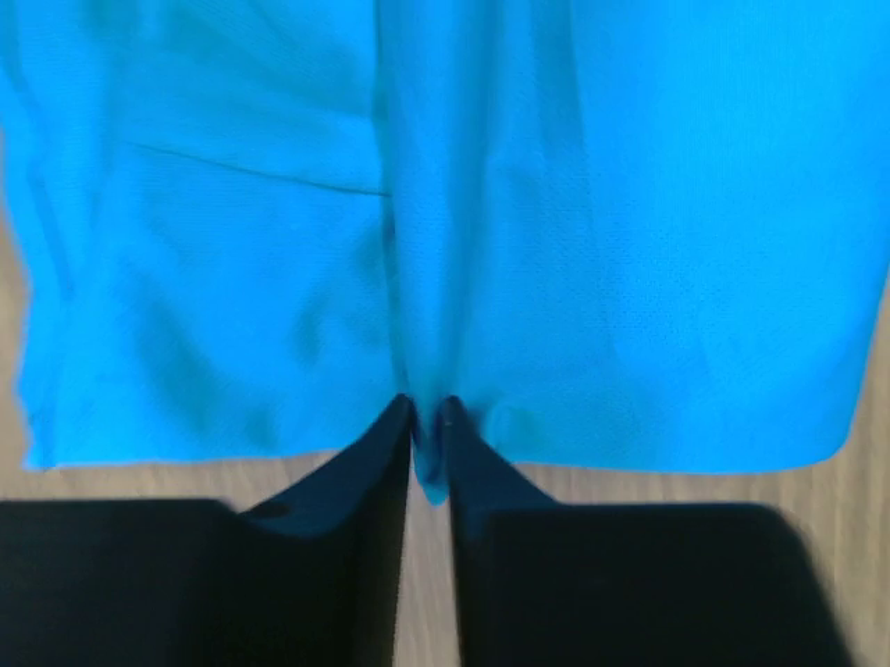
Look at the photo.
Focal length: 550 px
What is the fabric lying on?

A brown, wood-like surface.

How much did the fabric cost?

The photo can't tell.

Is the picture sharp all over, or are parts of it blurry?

Parts of it are blurry, including the dark gripper fingers at the bottom.

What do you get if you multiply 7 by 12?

84.

Fingertips to the teal cloth seen at <626, 209>: how far (m)?

Around 0.080 meters

